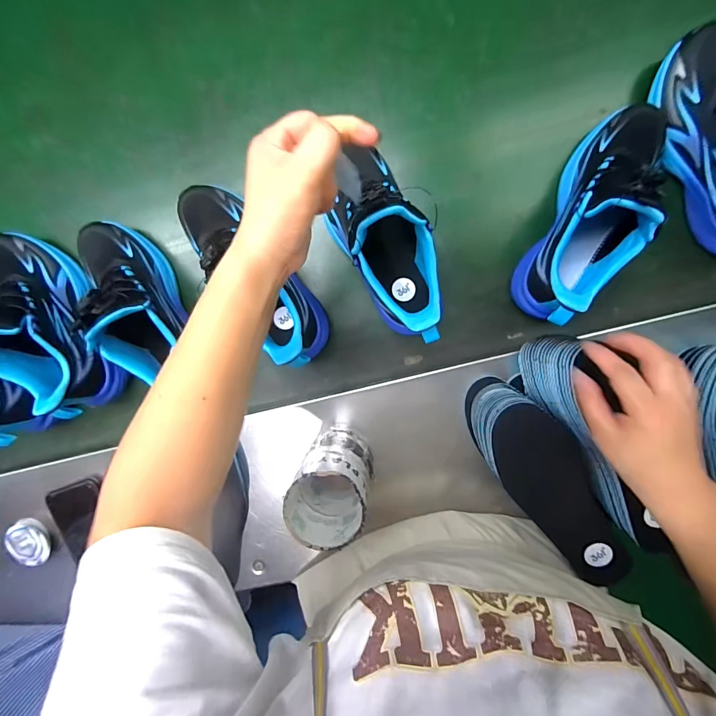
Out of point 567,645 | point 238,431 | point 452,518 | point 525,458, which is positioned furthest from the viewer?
point 452,518

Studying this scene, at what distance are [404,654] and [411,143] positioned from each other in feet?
1.57

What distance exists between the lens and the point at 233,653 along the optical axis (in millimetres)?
210

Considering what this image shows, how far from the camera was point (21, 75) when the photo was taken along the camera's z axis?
47.2cm

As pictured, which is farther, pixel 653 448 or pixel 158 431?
pixel 653 448

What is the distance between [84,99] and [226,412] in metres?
0.48

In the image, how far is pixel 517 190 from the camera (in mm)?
453

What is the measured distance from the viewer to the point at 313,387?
1.611 ft

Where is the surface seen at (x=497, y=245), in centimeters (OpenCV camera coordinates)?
(17.0, -13.6, 45.5)

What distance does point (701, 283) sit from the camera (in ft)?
1.47

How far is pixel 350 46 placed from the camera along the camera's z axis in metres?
0.43

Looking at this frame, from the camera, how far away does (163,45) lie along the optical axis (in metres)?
0.43

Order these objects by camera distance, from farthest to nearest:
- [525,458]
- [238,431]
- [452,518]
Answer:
[452,518] > [525,458] > [238,431]

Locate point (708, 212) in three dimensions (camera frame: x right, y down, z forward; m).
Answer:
(0.379, -0.157, 0.404)

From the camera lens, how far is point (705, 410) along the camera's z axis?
0.38m

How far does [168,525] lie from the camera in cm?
23.2

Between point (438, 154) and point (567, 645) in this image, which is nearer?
point (567, 645)

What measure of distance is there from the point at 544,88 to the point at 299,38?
0.29 m

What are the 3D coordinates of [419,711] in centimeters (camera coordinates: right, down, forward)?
(3.0, 16.8, 17.8)

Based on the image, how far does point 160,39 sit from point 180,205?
0.20 metres

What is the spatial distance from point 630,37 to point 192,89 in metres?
0.51

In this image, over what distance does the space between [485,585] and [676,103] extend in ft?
1.67

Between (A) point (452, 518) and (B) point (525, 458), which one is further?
(A) point (452, 518)
